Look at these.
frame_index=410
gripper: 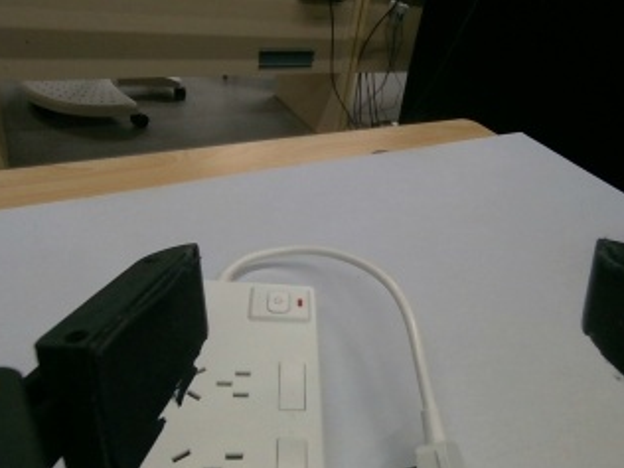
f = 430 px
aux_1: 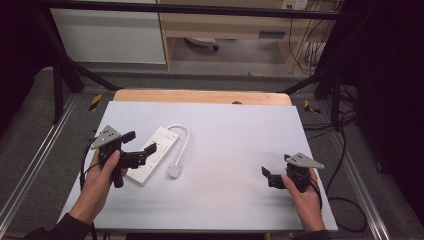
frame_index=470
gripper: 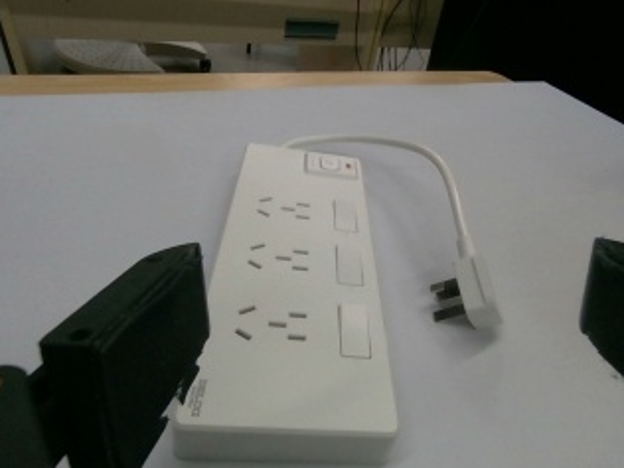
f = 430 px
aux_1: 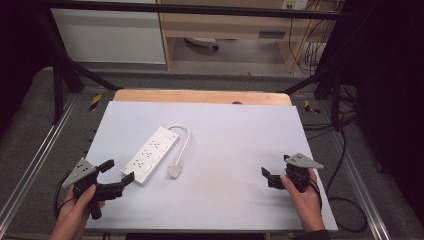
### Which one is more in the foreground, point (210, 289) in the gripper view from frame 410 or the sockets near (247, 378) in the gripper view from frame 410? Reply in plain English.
That would be the sockets near (247, 378) in the gripper view from frame 410.

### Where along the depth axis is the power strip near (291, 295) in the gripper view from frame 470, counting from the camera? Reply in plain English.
Depth: 8.3 in.

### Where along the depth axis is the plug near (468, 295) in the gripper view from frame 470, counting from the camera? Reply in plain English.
8.7 in, roughly.

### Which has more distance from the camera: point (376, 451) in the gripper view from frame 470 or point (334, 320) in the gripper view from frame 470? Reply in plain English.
That would be point (334, 320) in the gripper view from frame 470.

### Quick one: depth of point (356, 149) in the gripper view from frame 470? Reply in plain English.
That's 15.3 in.

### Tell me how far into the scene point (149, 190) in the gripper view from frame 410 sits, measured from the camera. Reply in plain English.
15.6 in from the camera.

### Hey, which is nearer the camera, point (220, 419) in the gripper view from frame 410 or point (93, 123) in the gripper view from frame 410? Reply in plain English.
Pretty sure it's point (220, 419) in the gripper view from frame 410.

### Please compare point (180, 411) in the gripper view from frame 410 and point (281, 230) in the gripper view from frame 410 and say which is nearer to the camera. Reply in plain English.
Should be point (180, 411) in the gripper view from frame 410.

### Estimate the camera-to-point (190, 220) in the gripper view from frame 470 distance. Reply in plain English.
Maybe 11.0 in.

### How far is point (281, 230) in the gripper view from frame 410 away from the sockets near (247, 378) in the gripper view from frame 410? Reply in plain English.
Estimated: 6.5 in.

